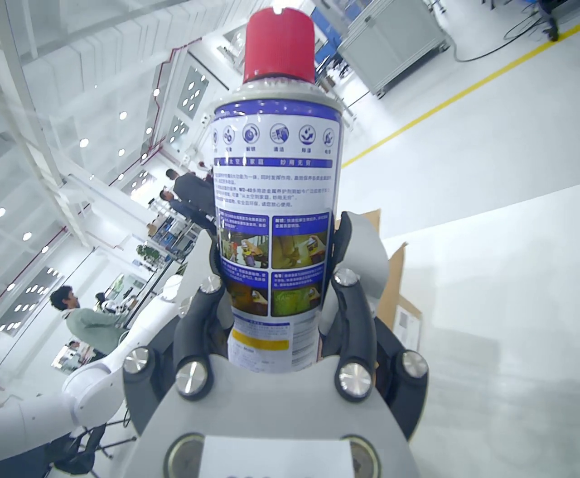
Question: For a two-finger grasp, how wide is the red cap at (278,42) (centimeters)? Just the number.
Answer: 2.9

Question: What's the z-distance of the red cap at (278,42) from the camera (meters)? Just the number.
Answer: 0.083

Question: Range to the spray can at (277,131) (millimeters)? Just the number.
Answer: 78

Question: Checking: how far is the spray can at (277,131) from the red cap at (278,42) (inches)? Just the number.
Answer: 1.6

